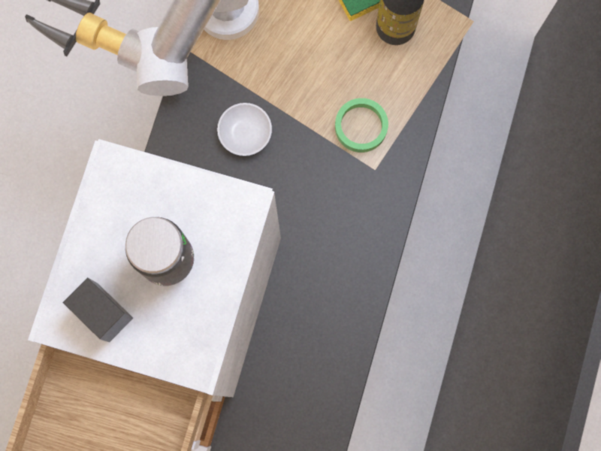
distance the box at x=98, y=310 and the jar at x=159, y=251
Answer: 0.13 m.
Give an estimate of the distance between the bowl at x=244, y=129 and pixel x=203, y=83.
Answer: 0.12 m.
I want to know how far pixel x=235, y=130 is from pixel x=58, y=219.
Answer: 0.94 m.
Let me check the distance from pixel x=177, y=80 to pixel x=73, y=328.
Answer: 0.54 m.
